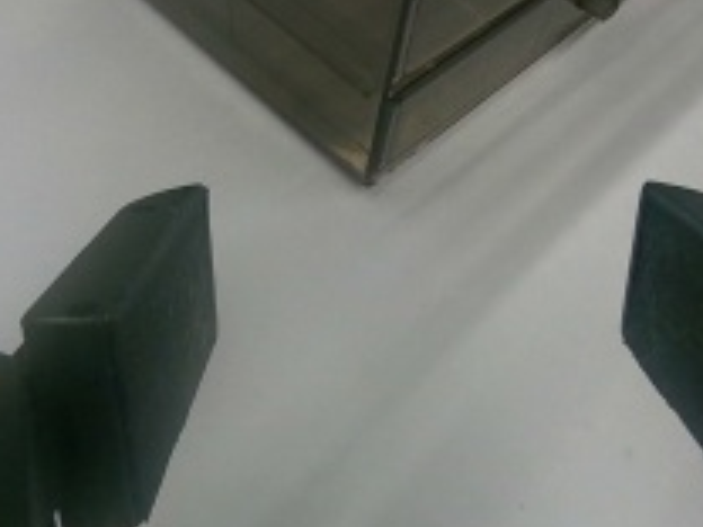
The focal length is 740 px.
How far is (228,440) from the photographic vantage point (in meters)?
0.169

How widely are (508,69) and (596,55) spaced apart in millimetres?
46

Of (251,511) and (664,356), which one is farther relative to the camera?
(251,511)

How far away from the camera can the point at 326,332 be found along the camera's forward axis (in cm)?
18.6

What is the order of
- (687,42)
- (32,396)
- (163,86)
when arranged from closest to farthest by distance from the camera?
(32,396), (163,86), (687,42)

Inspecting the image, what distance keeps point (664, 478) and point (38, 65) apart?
0.681 ft

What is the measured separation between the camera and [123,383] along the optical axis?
0.251ft

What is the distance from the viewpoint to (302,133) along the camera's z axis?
219 mm

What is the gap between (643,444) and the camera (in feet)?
0.592

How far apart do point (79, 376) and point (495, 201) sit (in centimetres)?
15.9

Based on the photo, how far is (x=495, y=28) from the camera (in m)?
0.199

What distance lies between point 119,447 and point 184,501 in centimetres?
9.0

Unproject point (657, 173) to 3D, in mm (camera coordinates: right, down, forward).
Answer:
(97, -28, 228)

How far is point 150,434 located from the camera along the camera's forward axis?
8.4 cm

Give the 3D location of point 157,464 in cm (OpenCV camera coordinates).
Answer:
(-2.2, 2.3, 8.6)

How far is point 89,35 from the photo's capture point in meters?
0.230

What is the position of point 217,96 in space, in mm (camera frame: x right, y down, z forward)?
(-40, -51, 223)

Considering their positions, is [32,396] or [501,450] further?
[501,450]

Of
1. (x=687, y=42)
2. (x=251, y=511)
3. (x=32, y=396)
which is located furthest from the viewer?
(x=687, y=42)

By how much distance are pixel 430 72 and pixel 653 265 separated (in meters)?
0.105

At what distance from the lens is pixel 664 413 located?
0.185m

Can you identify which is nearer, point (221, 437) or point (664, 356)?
point (664, 356)
